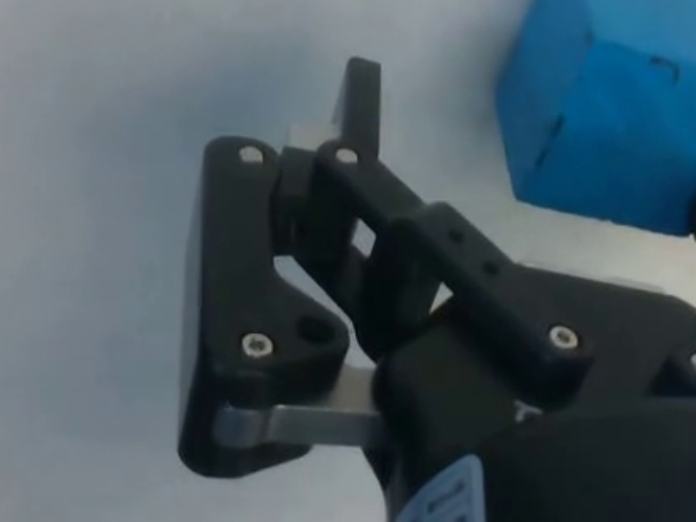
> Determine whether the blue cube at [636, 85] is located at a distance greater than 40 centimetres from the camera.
no
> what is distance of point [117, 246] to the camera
roughly 34.9 centimetres
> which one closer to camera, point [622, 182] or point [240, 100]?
point [622, 182]
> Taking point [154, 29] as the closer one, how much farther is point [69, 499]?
roughly 15.5 centimetres
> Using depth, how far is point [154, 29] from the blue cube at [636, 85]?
roughly 13.8 centimetres
